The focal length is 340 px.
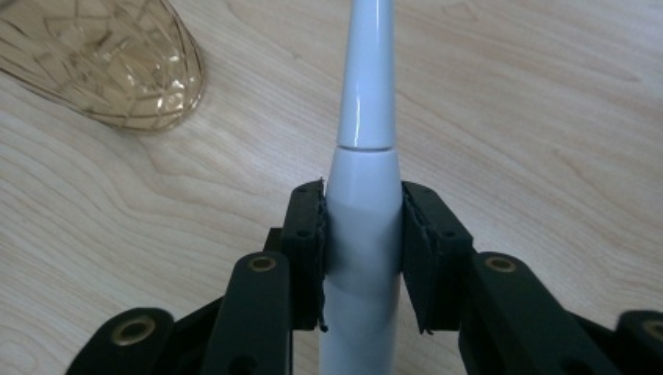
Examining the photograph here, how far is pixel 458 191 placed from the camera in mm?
179

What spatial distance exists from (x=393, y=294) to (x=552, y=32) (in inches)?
7.33

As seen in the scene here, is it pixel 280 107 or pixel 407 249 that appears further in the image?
pixel 280 107

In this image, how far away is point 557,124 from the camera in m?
0.182

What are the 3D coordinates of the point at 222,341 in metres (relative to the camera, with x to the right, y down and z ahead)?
(-0.016, 0.023, 0.051)

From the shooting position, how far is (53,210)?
19.3 centimetres

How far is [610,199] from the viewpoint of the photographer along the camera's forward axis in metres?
0.173

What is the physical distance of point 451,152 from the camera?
7.20 inches

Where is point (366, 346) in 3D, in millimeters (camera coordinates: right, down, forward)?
(11, 45, 97)

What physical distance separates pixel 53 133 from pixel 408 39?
0.715 feet

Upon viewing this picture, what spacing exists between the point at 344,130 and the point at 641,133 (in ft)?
0.604

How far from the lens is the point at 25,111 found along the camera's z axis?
0.205 metres

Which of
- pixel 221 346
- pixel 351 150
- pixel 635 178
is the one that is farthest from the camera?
pixel 635 178

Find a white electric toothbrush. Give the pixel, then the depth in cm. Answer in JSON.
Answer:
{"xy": [363, 194], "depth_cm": 8.8}

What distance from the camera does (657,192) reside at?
6.78 inches

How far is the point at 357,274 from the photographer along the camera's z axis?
0.092m

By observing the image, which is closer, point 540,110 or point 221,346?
point 221,346

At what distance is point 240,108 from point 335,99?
0.181 ft
